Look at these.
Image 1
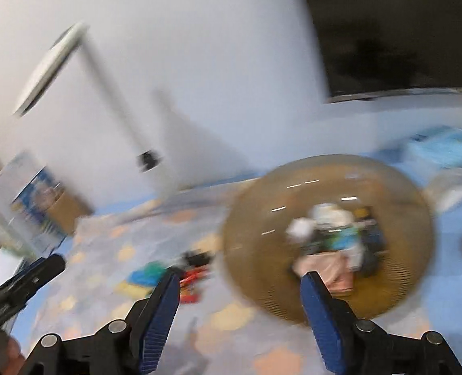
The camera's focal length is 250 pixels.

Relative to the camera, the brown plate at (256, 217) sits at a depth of 14.5 inches.
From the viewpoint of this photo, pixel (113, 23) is 14.5 inches away.
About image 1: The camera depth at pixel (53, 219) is 24.1 inches.
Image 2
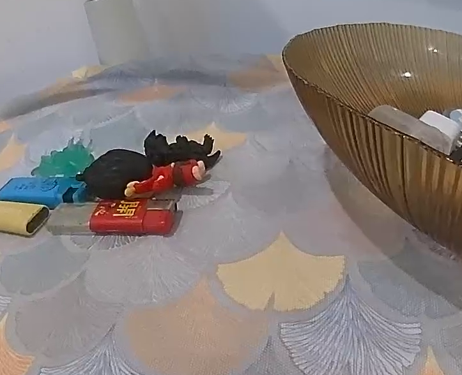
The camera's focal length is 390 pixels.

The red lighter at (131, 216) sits 8.0 inches from the camera.
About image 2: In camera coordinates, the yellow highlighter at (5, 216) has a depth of 8.8 inches.
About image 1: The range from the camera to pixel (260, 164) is 20.8 inches.
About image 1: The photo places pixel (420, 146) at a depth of 13.8 inches.
